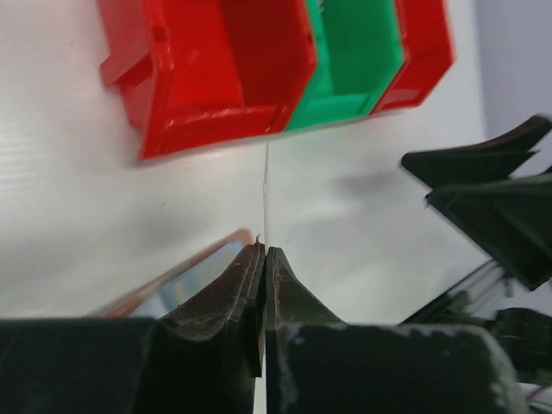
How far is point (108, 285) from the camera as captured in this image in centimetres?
23.6

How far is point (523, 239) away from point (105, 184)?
0.26 metres

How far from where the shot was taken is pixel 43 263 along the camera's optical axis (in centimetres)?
21.3

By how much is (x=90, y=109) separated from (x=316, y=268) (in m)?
0.24

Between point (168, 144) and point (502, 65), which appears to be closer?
point (168, 144)

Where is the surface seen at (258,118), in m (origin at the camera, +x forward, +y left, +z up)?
(0.272, 0.013, 0.064)

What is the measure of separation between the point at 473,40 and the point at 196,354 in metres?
0.79

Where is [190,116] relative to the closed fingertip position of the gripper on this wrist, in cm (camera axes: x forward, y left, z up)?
(8.0, 4.9, 7.3)

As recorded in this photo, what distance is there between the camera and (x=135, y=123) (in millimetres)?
243

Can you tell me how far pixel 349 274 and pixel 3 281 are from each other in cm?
30.4

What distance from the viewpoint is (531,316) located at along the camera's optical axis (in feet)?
1.45

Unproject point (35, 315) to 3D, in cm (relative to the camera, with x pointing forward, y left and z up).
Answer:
(20.9, 13.5, -6.1)

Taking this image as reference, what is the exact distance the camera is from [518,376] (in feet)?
1.40

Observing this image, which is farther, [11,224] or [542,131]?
[542,131]

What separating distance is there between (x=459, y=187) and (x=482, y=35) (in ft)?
2.06

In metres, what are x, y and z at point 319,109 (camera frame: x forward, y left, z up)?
(0.313, -0.036, 0.082)

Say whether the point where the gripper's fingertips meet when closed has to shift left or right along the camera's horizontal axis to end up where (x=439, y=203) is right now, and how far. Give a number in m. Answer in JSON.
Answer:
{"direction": "right", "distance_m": 0.103}

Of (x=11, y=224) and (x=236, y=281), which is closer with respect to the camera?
(x=236, y=281)

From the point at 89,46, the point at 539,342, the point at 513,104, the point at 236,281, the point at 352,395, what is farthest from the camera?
the point at 513,104

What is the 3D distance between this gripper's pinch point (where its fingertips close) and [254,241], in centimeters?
16.7

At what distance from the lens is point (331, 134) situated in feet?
1.28

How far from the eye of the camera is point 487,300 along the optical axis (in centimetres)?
66.1

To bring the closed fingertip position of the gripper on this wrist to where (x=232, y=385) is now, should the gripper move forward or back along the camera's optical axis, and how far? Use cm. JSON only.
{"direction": "back", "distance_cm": 8.6}

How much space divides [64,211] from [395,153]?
379 millimetres

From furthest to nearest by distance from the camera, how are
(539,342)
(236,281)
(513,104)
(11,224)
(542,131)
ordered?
(513,104), (539,342), (542,131), (11,224), (236,281)

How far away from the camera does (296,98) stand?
0.902 ft

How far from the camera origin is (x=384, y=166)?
454 mm
